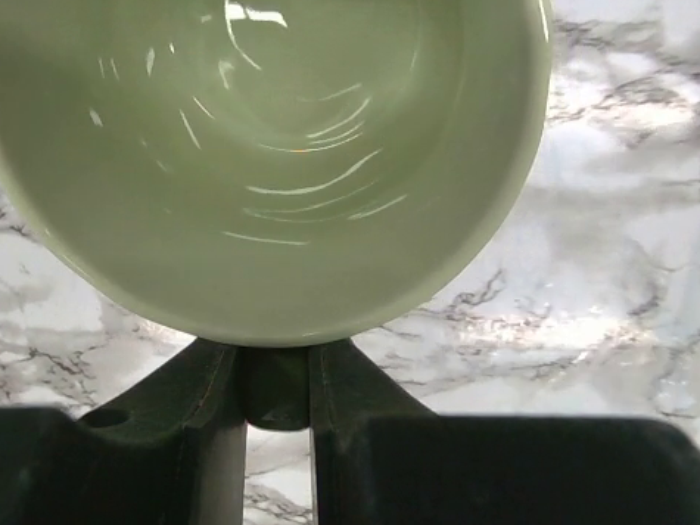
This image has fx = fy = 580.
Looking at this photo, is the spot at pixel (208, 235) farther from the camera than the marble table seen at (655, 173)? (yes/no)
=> No
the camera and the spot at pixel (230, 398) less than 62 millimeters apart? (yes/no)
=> No
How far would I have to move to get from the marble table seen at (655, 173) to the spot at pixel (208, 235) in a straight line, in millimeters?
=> 244 millimeters
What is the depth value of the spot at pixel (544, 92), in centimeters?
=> 8.3 centimeters
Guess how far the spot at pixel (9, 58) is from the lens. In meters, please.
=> 0.088 meters
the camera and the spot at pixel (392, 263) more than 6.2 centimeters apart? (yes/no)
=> Yes
